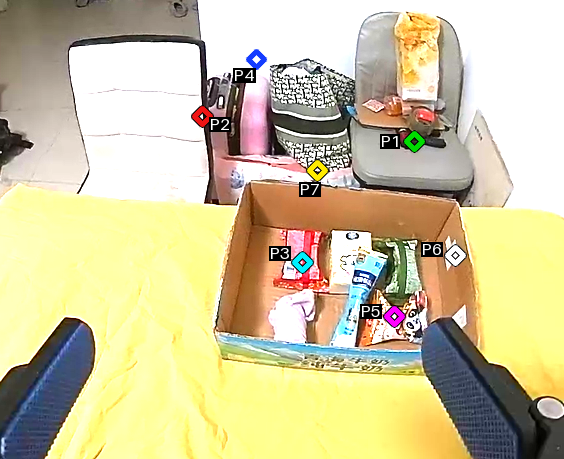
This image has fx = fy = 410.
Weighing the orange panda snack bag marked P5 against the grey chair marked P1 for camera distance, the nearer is the orange panda snack bag.
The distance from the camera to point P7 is 129.7 centimetres.
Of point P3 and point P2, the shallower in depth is point P3.
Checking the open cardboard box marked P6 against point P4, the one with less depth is the open cardboard box marked P6.
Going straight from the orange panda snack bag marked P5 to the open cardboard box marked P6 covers 13.9 centimetres.
